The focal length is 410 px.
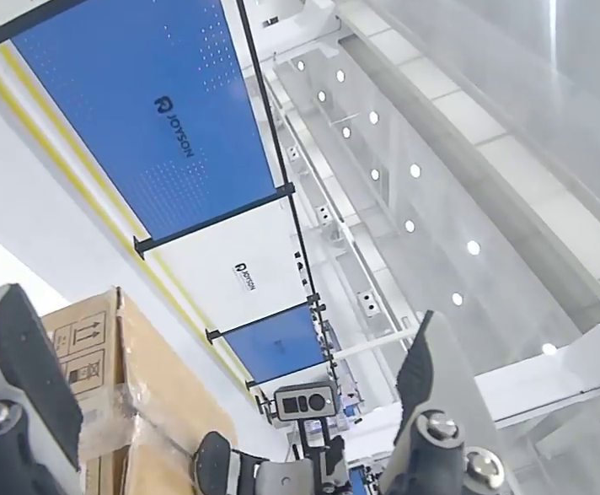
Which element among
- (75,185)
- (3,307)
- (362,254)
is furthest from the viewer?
(362,254)

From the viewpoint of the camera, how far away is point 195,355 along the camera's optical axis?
331.5cm

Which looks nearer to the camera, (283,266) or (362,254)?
(283,266)

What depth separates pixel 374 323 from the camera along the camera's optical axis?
9.126 metres

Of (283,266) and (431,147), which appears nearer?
(283,266)

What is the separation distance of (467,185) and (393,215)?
1.760 meters

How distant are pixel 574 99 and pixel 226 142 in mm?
7942

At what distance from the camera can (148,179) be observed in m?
2.416

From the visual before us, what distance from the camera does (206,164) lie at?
2483 millimetres

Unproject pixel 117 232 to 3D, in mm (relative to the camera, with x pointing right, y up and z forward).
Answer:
(-1170, 111, 2486)

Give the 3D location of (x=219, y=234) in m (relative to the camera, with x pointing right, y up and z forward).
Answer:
(-0.582, 0.101, 2.941)

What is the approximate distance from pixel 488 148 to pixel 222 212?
7.565 m

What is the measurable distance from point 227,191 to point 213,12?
1.053 m

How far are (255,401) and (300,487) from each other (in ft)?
17.176

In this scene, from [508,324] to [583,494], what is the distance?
10.940 ft

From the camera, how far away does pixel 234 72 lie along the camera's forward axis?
7.093 feet

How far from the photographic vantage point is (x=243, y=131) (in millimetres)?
2419

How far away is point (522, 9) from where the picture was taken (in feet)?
27.814

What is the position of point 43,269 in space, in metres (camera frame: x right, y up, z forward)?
(-1.053, -0.078, 1.510)

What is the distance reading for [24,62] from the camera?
5.818 ft

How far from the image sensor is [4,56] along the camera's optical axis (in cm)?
176.1

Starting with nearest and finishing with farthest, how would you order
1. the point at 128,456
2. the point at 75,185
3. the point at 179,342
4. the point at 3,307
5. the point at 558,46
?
the point at 3,307 → the point at 128,456 → the point at 75,185 → the point at 179,342 → the point at 558,46

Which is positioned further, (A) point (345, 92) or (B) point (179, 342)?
(A) point (345, 92)
